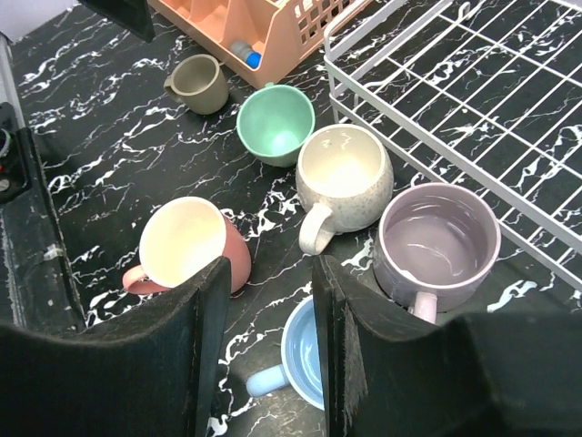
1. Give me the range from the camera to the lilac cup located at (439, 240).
Looks like 35.6cm.
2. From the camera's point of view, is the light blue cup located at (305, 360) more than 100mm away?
Yes.
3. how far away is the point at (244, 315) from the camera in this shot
Close to 37.8cm.
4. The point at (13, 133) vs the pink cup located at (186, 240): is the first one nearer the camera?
No.
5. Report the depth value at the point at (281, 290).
Somewhere near 37.9cm.
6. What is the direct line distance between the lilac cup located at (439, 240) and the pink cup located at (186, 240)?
They're about 24.9cm apart.
